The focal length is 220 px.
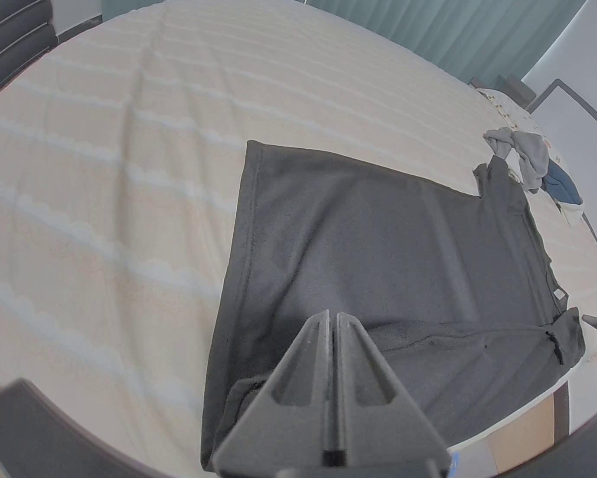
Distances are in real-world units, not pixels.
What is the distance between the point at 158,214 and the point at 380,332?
20.6cm

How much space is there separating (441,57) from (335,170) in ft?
5.458

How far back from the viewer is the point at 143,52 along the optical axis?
0.846 ft

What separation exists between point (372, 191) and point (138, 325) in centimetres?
24.7

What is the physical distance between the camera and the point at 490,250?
0.850 feet

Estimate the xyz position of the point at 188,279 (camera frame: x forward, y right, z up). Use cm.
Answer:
(16.2, -8.2, -3.1)

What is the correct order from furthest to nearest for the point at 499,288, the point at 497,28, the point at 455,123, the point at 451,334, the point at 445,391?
the point at 497,28 → the point at 455,123 → the point at 499,288 → the point at 451,334 → the point at 445,391

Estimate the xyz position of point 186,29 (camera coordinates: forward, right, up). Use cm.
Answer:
(32.8, -25.7, 42.2)

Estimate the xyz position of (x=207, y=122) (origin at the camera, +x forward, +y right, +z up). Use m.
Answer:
(0.230, -0.108, 0.129)

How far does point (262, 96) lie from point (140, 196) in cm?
21.1

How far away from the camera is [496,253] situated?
26.1cm

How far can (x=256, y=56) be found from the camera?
12.99 inches

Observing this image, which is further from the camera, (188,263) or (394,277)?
(394,277)

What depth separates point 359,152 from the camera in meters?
0.277

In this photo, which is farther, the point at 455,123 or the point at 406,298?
the point at 455,123

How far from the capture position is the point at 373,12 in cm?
87.8

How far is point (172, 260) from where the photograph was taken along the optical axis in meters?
0.164

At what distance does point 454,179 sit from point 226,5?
82.0 centimetres

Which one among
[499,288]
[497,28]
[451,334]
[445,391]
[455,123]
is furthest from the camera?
[497,28]

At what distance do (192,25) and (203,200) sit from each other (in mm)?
481

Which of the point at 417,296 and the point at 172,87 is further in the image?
the point at 172,87

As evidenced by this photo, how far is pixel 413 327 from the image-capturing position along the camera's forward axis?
0.603ft

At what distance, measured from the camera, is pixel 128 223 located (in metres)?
0.163
